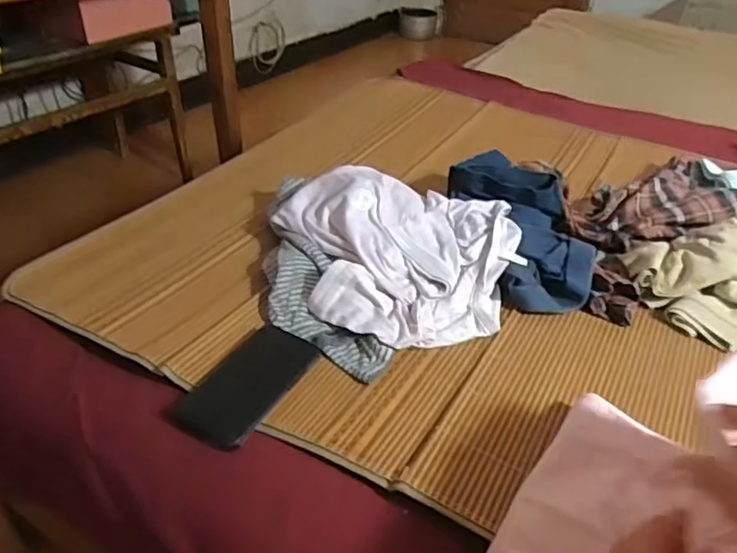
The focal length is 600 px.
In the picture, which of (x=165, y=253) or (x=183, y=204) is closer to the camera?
(x=165, y=253)

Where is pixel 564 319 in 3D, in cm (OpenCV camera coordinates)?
(24.6, 5.4, 75.4)

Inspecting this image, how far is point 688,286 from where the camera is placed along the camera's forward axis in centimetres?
76.7

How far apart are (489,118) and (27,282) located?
88.2 cm

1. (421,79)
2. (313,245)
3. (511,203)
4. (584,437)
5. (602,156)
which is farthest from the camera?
(421,79)

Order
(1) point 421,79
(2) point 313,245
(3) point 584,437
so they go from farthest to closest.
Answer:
(1) point 421,79
(2) point 313,245
(3) point 584,437

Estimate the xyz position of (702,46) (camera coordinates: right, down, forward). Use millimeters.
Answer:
(1007, -693, 1816)

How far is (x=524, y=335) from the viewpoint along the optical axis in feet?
2.353

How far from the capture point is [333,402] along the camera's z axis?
2.023ft

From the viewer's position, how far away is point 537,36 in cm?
186.6

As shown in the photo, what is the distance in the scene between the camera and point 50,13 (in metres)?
1.228

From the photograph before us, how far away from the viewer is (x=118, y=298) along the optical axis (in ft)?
2.399

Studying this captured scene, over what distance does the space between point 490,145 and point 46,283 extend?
80.1 cm

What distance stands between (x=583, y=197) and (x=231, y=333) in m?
0.667

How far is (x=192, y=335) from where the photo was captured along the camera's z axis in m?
0.677

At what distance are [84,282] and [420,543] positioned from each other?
1.702 feet

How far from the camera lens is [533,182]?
875 millimetres

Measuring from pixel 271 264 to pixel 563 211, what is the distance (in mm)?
435

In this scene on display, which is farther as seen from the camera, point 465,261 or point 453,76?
point 453,76

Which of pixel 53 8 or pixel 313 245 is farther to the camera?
pixel 53 8

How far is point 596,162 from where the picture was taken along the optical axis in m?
1.127

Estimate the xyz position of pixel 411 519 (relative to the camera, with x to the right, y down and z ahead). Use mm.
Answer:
(36, 206, 511)

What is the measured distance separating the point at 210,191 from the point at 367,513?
0.657 m
